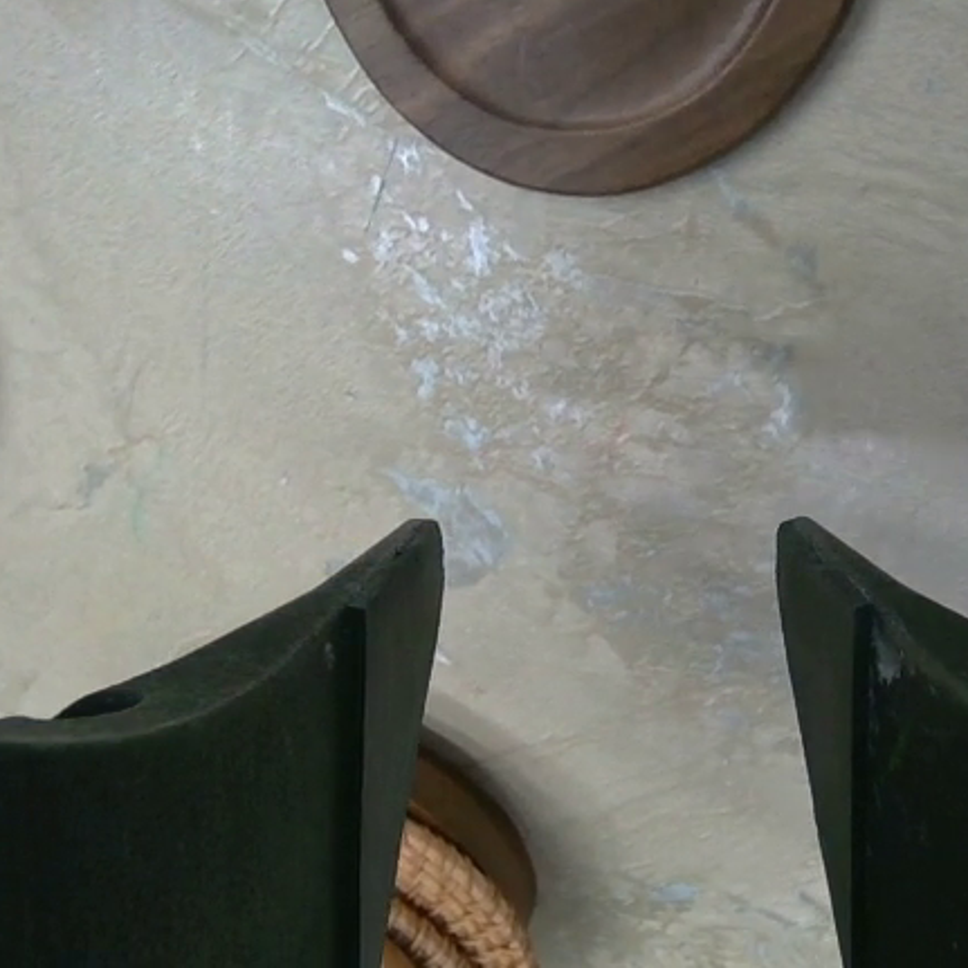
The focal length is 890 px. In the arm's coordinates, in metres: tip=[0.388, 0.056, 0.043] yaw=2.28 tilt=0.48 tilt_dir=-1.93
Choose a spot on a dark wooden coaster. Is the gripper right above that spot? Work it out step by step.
Dark wooden coaster: at (582, 41)
Going straight down, the gripper lands at: (647, 450)
Error right in the image ≈ -0.009 m
Error up in the image ≈ 0.075 m
Image right, in the arm's axes = (cos(yaw), sin(yaw)) = (cos(2.28), sin(2.28)) = (-0.651, 0.759)
Image up, in the arm's axes = (-sin(yaw), cos(yaw)) = (-0.759, -0.651)
Move = error right × image right + error up × image up = -0.009 × (-0.651, 0.759) + 0.075 × (-0.759, -0.651) = (-0.051, -0.056) m
Goal = tip + move = (0.388, 0.056) + (-0.051, -0.056) = (0.337, 0.000) m
Length of the move = √((-0.051)² + (-0.056)²) = 0.076 m
Lined up (within 0.02 m)? 0.076 ≥ 0.02, so no
